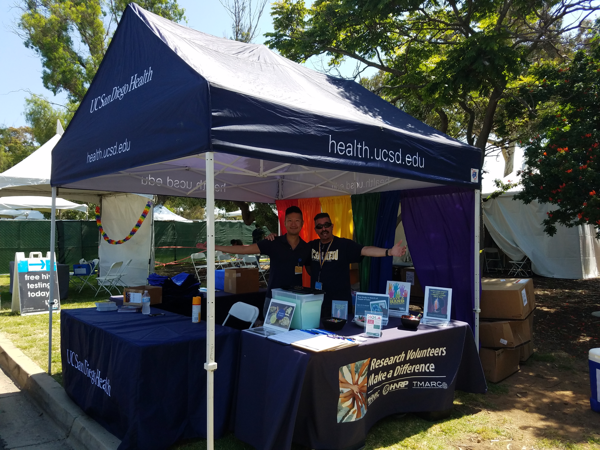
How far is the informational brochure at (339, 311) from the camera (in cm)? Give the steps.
Opposite edges: (339, 300), (339, 318)
Physical size ~ 14.2 cm
Size in pixels = 318 - 300 = 18 px
Focal length ~ 450 px
Distance = focal length * physical size / size in pixels = 450 * 14.2 / 18 = 355.0 cm
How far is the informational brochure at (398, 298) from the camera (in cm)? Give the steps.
Opposite edges: (398, 281), (398, 316)
Physical size ~ 30.2 cm
Size in pixels = 316 - 281 = 35 px
Distance = focal length * physical size / size in pixels = 450 * 30.2 / 35 = 388.3 cm
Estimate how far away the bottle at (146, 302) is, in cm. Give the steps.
Opposite edges: (146, 290), (146, 314)
Physical size ~ 21.5 cm
Size in pixels = 314 - 290 = 24 px
Distance = focal length * physical size / size in pixels = 450 * 21.5 / 24 = 403.1 cm
